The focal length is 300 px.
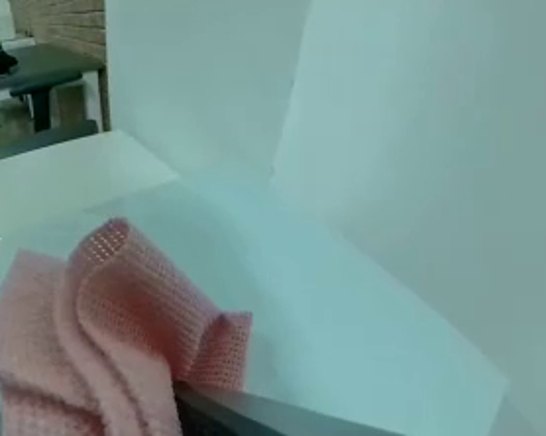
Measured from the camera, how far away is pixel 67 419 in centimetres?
5.4

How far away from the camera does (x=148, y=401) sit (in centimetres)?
7.0

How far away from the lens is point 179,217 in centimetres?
18.8

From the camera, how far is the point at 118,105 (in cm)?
43.1

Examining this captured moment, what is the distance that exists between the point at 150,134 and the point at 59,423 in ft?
1.24

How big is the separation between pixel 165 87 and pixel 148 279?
29.6cm

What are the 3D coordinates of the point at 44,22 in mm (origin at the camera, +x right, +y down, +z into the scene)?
(-1377, -1344, 1359)

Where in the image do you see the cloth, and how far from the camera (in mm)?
(107,385), 65 mm

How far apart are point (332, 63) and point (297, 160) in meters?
0.07

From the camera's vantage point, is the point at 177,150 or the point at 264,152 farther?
the point at 177,150

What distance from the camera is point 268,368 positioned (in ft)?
0.41

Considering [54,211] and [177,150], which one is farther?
[177,150]

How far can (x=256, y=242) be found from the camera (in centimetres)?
19.0

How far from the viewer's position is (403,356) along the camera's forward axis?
0.480 ft

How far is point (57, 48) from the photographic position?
43.29 inches

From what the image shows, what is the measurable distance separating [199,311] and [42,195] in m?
0.27

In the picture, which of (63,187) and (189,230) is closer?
(189,230)

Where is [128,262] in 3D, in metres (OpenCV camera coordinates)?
(-0.044, 0.014, 0.084)
